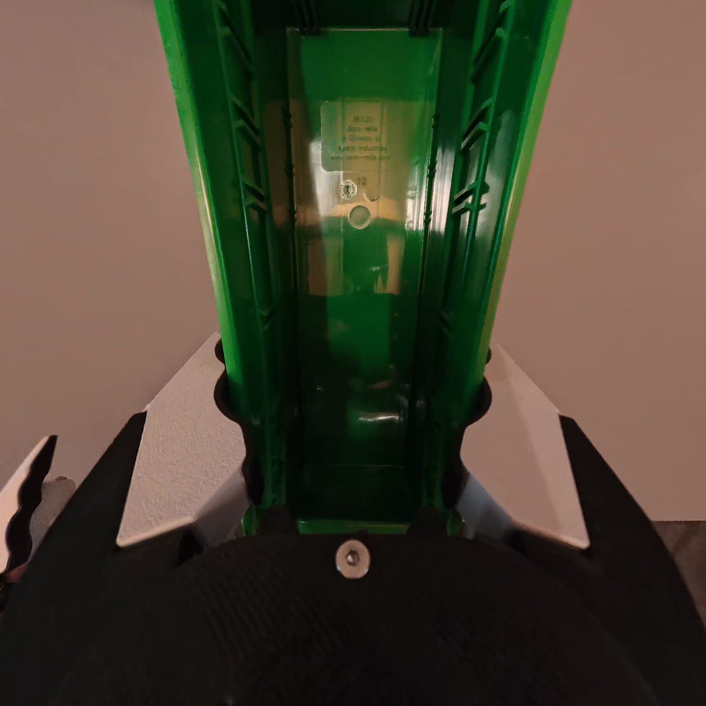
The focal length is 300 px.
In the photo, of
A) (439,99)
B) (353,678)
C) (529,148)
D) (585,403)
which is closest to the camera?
(353,678)

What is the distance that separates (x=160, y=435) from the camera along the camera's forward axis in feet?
0.249

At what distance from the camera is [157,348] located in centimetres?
30.8

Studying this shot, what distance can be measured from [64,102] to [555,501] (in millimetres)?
379

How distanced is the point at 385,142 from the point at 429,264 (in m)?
0.064

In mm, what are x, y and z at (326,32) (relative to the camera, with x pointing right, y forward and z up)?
(-12, 135, 146)

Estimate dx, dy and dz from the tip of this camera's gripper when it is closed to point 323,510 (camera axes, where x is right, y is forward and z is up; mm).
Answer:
(-18, 22, -108)

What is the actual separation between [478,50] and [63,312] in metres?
0.386

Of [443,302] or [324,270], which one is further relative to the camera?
[324,270]

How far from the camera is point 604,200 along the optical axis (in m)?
0.245

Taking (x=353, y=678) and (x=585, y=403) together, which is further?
(x=585, y=403)

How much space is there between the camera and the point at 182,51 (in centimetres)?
7.2

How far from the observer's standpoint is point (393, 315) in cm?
16.8

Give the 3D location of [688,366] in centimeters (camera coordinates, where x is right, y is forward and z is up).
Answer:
(34.5, 30.5, -1.4)

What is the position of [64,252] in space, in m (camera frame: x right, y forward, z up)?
(-0.263, 0.270, 0.092)

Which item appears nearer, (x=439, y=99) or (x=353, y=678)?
(x=353, y=678)

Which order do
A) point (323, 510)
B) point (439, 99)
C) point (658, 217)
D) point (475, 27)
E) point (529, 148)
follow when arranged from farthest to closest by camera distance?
point (658, 217)
point (323, 510)
point (439, 99)
point (475, 27)
point (529, 148)

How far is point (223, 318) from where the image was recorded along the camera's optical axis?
0.301ft

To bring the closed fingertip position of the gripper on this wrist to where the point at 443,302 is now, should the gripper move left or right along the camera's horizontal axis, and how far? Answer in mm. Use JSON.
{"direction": "right", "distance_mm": 38}

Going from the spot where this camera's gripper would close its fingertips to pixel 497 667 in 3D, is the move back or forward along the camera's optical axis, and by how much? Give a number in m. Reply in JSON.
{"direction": "back", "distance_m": 0.113}

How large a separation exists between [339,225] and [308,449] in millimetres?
137

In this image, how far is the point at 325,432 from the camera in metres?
0.189

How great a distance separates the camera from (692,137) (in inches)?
8.91

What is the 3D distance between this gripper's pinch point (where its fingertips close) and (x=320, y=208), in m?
0.063

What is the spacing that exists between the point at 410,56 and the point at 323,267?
103 mm

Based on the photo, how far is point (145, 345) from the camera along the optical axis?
0.306m

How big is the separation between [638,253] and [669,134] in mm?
88
